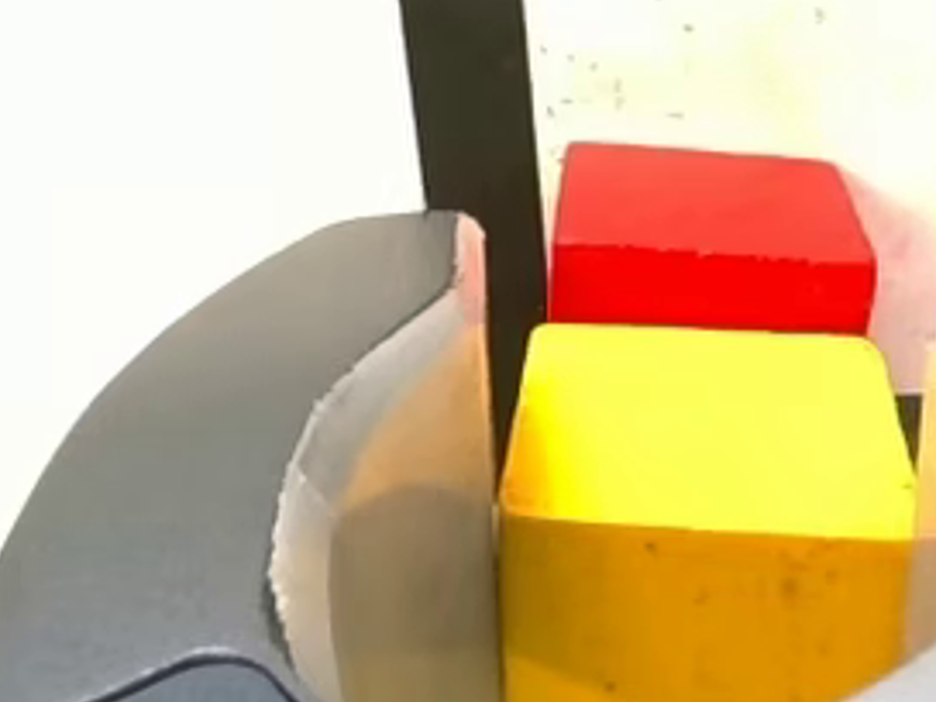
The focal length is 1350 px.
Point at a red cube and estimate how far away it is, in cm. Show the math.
Location: (710, 242)
Edge pixels: (554, 231), (870, 245)
Size in pixels = √((870 − 554)² + (245 − 231)²) = 316 px
True size ≈ 4.0 cm
Distance = focal length × true size ÷ size in pixels = 1350 × 4.0 ÷ 316 = 17.1 cm
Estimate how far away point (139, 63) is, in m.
0.203
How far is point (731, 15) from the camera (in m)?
0.191
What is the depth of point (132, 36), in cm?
20.2
